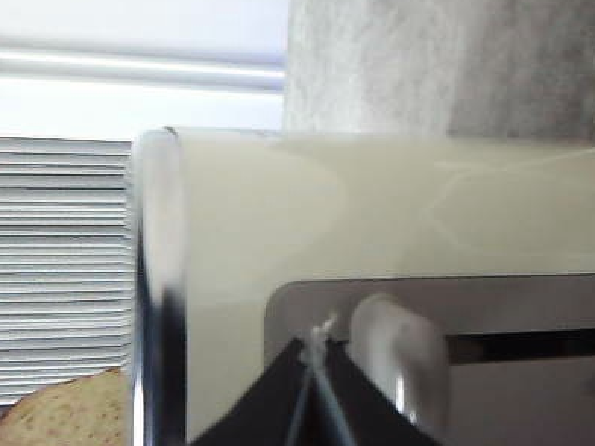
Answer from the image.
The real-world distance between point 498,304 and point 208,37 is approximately 157 cm.
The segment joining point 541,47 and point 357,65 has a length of 33 cm.
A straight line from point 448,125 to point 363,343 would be 33 cm long.
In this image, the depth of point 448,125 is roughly 46 cm.
